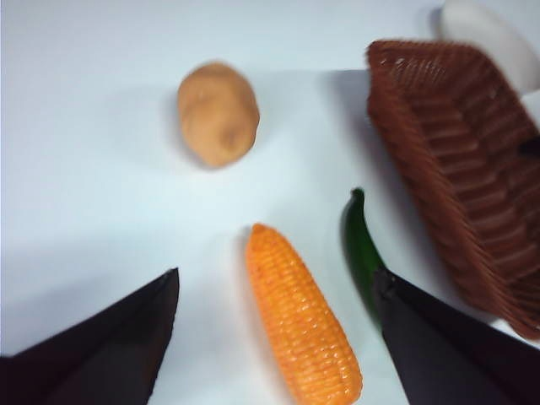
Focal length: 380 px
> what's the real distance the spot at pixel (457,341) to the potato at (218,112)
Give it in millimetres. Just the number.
236
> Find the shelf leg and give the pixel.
not in view
